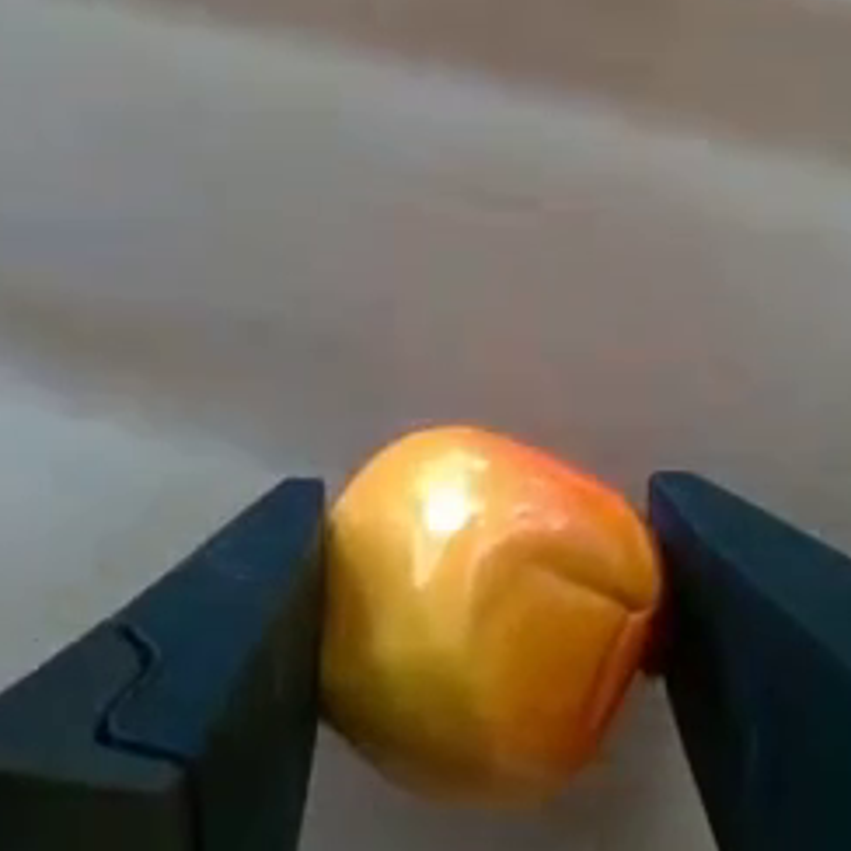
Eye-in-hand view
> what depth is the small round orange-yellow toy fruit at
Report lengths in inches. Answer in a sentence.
The depth is 3.4 inches.
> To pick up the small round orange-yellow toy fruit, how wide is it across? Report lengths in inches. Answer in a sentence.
I'd put it at 1.0 inches.
